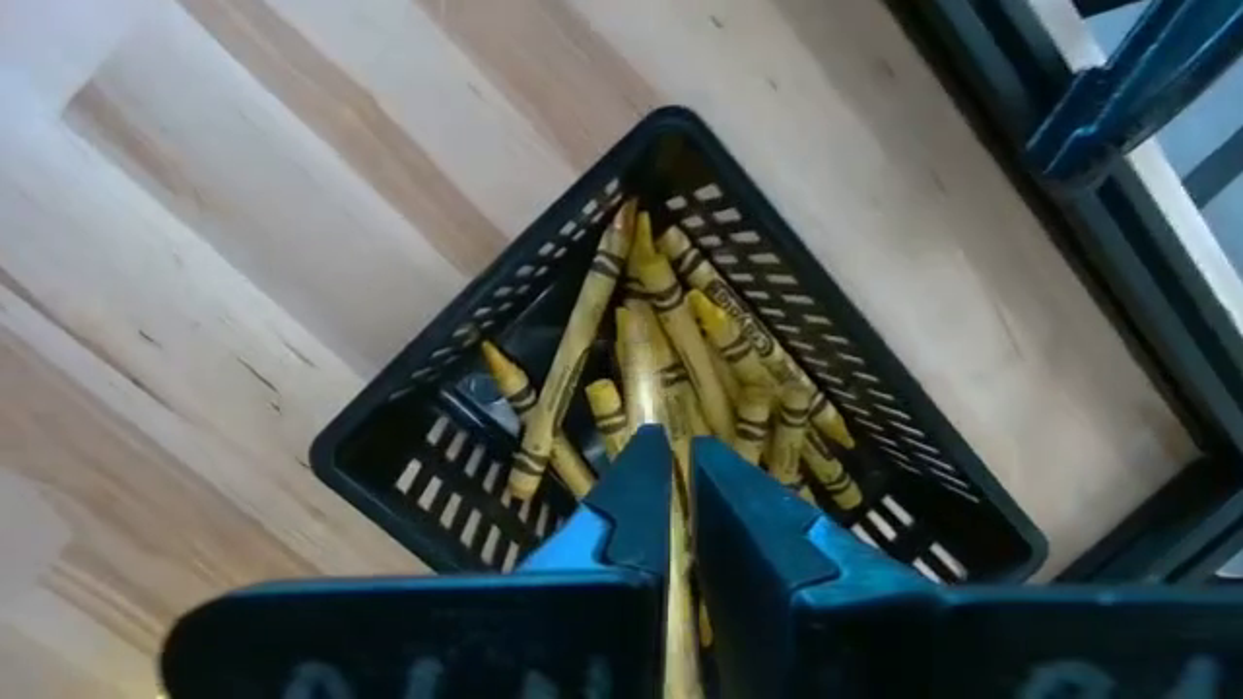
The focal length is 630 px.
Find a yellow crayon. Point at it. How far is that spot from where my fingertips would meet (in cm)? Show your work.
Where the fingertips would meet: pixel (695, 457), depth ≈ 10.9 cm
Yellow crayon: pixel (614, 241), depth ≈ 17.1 cm
Forward = object depth - fingertip depth = 17.1 - 10.9 = 6.2 cm
Right of the fingertips ≈ -1.6 cm
Down from the fingertips ≈ -4.8 cm
Distance = sqrt(forward^2 + right^2 + down^2) = sqrt(6.2^2 + (-1.6)^2 + (-4.8)^2) = 8.0 cm
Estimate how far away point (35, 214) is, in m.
0.167
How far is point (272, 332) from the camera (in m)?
0.181
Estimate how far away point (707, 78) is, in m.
0.178
